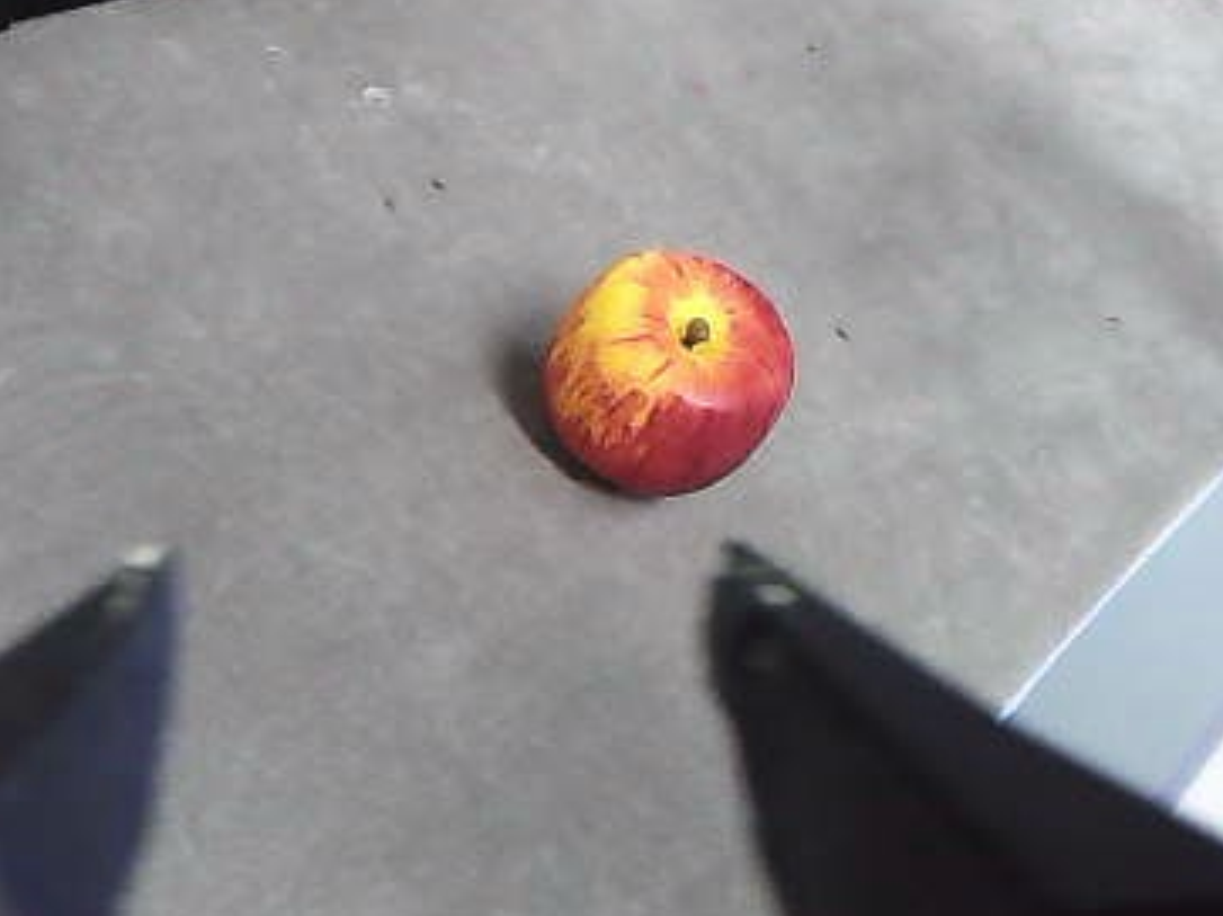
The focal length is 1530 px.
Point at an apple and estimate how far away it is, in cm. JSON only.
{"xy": [674, 363], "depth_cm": 44.3}
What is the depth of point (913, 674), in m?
0.107
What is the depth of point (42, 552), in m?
0.394
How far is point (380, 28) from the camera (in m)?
0.598
